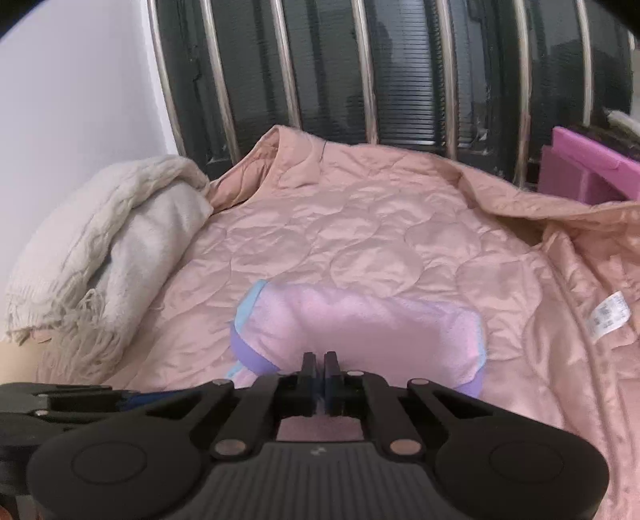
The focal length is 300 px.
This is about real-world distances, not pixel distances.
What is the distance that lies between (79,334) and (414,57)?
66.4 centimetres

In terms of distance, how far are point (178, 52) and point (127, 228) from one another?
0.496 meters

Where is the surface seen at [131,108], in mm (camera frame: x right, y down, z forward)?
(-439, -424, 491)

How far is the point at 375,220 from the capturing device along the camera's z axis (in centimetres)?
34.6

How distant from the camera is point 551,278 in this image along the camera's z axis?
0.211 metres

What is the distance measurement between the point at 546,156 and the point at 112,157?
2.750 ft

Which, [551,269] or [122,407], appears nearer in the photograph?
[122,407]

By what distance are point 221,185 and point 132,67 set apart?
45.7 cm

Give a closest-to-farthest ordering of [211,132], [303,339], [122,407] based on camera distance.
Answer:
[122,407]
[303,339]
[211,132]

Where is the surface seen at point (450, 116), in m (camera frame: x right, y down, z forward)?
(0.209, -0.279, 0.384)

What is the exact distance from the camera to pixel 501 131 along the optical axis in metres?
0.417

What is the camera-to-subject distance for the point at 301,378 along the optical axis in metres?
0.106

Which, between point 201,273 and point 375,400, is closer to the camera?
point 375,400

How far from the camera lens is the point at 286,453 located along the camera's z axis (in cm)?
5.4

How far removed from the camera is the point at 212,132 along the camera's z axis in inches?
23.14

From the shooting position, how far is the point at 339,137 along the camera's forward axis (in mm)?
528

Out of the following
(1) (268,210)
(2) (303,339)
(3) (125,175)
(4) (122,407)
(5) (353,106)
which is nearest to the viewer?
(4) (122,407)

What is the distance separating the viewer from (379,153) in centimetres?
44.7

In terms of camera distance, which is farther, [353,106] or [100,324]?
[353,106]

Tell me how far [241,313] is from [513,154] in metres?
0.515

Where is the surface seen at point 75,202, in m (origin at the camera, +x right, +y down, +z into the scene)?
(-0.343, -0.124, 0.297)

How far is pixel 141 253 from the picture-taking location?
9.84 inches

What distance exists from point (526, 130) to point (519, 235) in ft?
0.790
